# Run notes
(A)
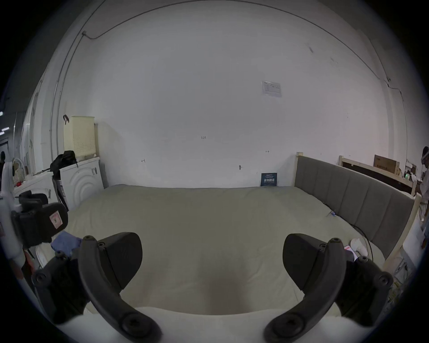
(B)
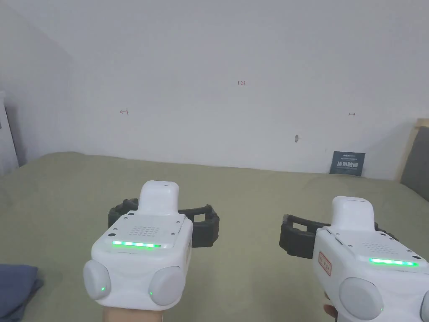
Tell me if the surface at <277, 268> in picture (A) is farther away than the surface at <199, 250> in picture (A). Nope
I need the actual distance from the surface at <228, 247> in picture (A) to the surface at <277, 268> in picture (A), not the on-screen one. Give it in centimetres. 22.2 cm
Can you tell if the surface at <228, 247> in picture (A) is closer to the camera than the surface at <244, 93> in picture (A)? Yep
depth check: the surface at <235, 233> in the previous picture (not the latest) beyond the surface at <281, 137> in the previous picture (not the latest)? Nope
